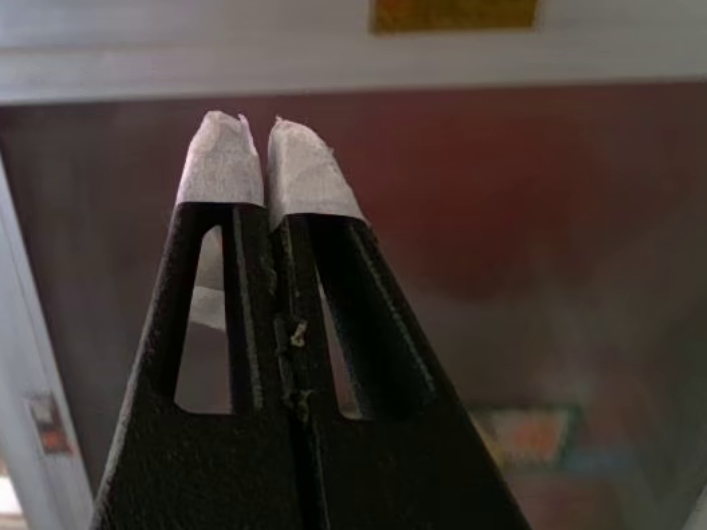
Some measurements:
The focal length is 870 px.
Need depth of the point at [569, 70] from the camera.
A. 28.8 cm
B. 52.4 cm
B
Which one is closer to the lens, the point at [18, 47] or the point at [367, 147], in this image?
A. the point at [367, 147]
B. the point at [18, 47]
B
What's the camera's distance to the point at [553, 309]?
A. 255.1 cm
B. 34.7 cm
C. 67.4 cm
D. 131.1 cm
C
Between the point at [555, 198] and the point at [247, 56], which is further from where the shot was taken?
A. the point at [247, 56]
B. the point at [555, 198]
B
